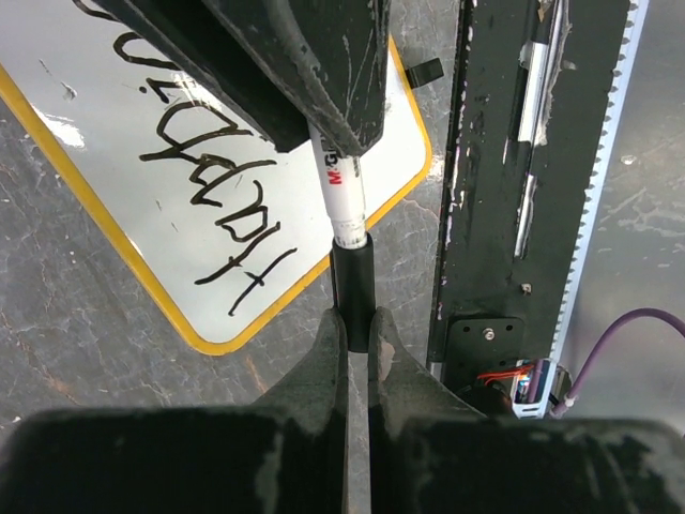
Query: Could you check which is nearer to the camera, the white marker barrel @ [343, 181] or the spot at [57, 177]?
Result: The white marker barrel @ [343, 181]
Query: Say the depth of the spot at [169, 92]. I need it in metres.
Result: 0.205 metres
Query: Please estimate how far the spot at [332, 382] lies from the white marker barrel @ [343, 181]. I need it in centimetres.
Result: 4.5 centimetres
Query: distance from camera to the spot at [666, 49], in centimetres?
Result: 32.7 centimetres
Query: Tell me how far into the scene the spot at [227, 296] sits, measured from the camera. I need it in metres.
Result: 0.228 metres
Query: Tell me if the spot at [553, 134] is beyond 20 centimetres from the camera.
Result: Yes
